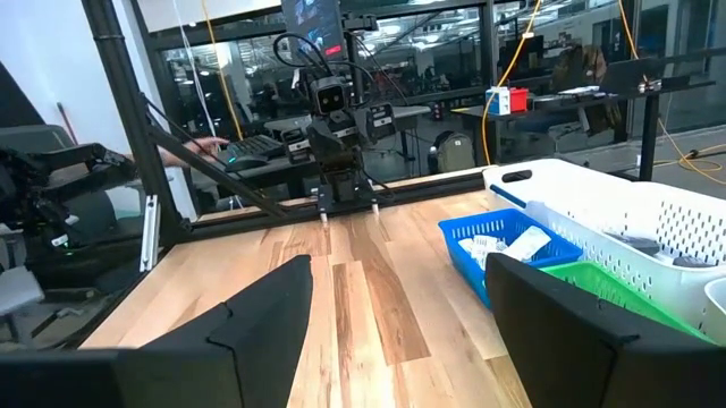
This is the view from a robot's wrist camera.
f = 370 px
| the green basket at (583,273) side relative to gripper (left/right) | Right |
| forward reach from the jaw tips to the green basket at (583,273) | 21 cm |
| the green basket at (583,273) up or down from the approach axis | Down |
